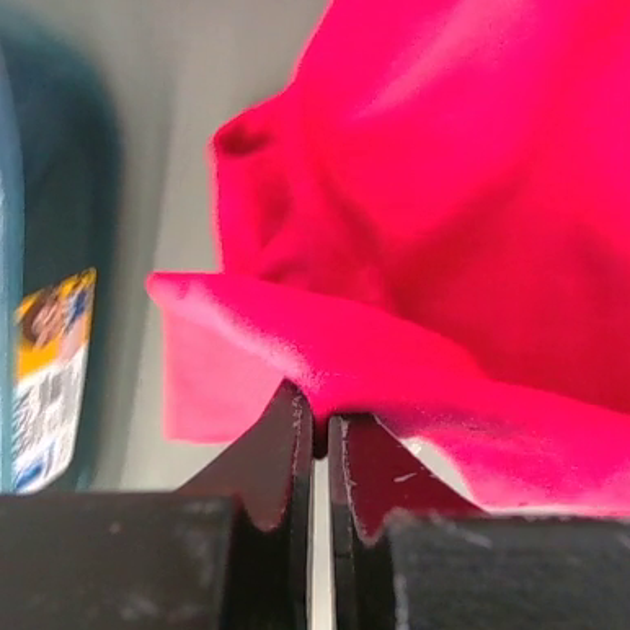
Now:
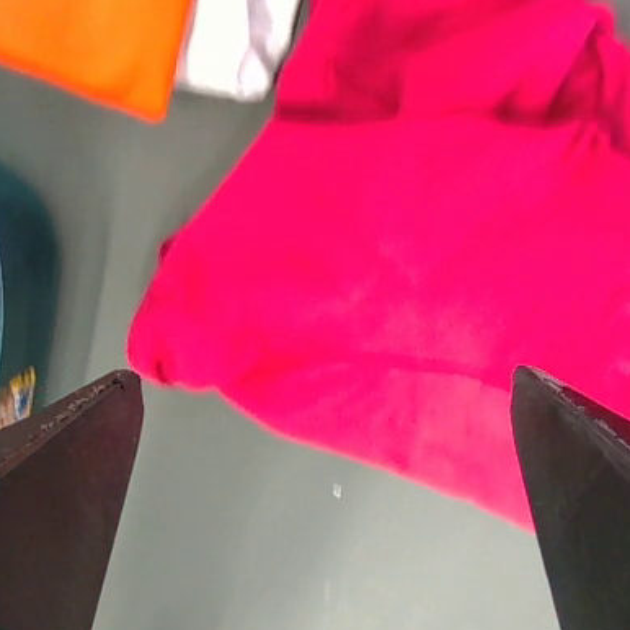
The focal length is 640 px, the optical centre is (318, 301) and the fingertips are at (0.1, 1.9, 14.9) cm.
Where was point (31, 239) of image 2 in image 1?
[89, 124]
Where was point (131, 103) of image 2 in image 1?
out of view
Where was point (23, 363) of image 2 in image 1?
[83, 264]
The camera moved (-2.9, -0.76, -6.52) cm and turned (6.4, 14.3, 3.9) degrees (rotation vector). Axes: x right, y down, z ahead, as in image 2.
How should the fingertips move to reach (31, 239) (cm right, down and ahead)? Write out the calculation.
Same point in image 1: (89, 124)
Lens distortion: small
Corrected for the turn = (89, 124) rotated by (-6.4, -14.3, -3.9) degrees = (-116, 204)
Shift in x = -116 - 31 = -147 px
Pixels from centre = -116 - 318 = -434 px
Depth = (focal length * move right - pixels from centre * move ahead) / shift = (640 * (-2.9) - (-434) * (-6.52)) / (-147) = (-1856 - 2829.68) / (-147) = -4685.68 / (-147) = 31.9 cm
Right of the camera = (x - centre x) * depth / focal length = (31 - 318) * 31.9 / 640 = -14.3 cm
Down from the camera = (y - centre y) * depth / focal length = (239 - 301) * 31.9 / 640 = -3.1 cm
Offset = (right, down, depth) - fingertips = (-14.3, -3.1, 31.9) - (0.1, 1.9, 14.9) = (-14.4, -5.0, 17.0) cm
Between the fingers? no
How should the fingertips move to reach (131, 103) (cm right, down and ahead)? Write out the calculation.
Same point in image 1: out of view, so can't triangulate
Estimated depth ~ 25.3 cm
Right of the camera = (x - centre x) * depth / focal length = (131 - 318) * 25.3 / 640 = -7.4 cm
Down from the camera = (y - centre y) * depth / focal length = (103 - 301) * 25.3 / 640 = -7.8 cm
Offset = (right, down, depth) - fingertips = (-7.4, -7.8, 25.3) - (0.1, 1.9, 14.9) = (-7.5, -9.7, 10.4) cm
Between the fingers? no
